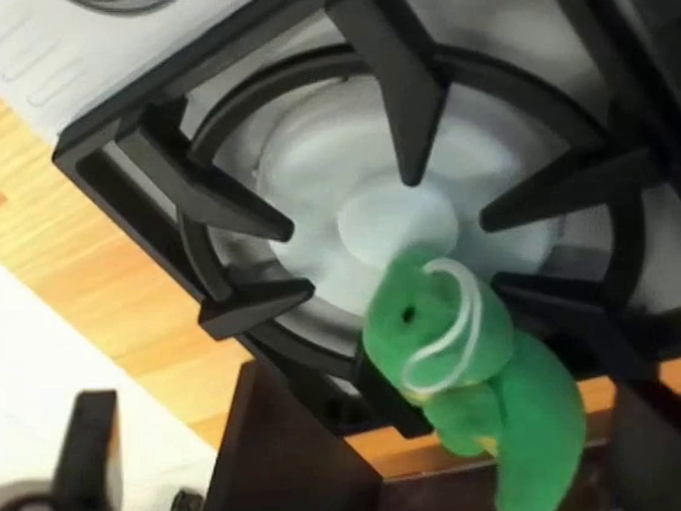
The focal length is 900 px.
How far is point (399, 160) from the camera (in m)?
0.199
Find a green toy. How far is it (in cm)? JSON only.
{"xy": [541, 418], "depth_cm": 21.0}
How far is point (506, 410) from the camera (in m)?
0.209
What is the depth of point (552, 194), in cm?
19.6
